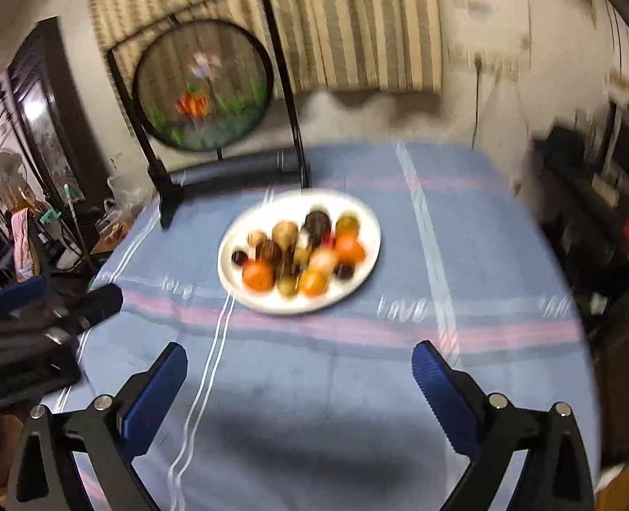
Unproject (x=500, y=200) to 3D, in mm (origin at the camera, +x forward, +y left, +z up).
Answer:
(453, -380, 115)

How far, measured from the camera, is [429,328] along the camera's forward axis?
1.040ft

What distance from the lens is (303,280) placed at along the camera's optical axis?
0.358 meters

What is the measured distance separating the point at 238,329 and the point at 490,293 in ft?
1.200

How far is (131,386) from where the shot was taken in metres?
0.071

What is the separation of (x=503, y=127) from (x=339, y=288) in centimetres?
118.9

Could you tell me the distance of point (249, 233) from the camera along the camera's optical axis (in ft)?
1.467

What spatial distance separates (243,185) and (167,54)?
34.9 cm

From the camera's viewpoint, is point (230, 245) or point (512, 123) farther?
point (512, 123)

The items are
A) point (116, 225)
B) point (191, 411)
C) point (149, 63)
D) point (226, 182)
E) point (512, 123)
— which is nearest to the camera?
point (191, 411)

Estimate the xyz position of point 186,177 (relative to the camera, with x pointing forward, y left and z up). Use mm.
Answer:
(662, 346, 218)

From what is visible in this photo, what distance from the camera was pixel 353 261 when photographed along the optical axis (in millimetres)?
390

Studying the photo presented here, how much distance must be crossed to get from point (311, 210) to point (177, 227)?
319 mm

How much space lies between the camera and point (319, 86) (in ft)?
3.141

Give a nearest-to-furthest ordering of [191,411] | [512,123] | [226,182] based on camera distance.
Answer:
[191,411] < [226,182] < [512,123]

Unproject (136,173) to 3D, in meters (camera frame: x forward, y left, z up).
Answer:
(1.030, 0.820, 0.396)

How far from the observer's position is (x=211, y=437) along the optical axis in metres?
0.255

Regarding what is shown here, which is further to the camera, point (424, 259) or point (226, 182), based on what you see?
point (226, 182)

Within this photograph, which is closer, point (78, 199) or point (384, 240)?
point (384, 240)

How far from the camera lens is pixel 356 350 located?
317 millimetres

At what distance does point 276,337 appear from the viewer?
34.8 cm

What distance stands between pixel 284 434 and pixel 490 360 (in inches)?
10.24

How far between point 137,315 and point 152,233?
24.1 centimetres
